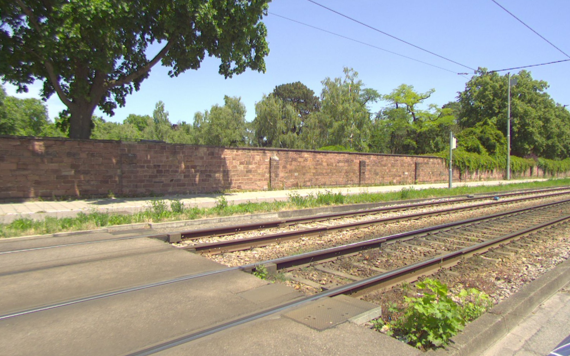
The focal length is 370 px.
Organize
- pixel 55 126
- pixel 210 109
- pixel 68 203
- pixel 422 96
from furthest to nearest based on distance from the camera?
pixel 210 109, pixel 422 96, pixel 55 126, pixel 68 203

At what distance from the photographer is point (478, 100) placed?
207 feet

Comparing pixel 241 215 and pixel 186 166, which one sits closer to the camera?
pixel 241 215

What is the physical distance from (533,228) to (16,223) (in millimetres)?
11376

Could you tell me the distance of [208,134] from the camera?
71.5 m

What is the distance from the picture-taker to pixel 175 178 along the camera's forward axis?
1481cm

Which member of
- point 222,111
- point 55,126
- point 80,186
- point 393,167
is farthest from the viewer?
point 222,111

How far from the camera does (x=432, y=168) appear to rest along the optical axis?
29.5 metres

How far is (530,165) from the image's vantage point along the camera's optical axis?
49.4 m

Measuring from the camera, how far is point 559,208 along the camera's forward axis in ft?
50.3

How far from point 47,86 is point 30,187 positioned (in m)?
4.59

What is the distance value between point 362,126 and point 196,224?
39879 millimetres

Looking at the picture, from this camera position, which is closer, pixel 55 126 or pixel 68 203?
pixel 68 203

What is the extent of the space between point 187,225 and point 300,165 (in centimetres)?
1159

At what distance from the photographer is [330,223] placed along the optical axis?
408 inches

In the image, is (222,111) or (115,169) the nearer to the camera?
(115,169)

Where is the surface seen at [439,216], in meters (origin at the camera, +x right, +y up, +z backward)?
(4.80, -1.16, -11.81)

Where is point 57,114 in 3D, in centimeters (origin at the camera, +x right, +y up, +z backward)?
(-1079, 290, -1686)

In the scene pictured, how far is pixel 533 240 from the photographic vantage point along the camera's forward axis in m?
8.18

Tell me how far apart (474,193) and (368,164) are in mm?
6220

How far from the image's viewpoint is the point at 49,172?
38.5ft

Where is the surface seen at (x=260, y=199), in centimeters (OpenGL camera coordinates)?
(-93, -79, -1392)

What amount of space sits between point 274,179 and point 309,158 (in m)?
2.76
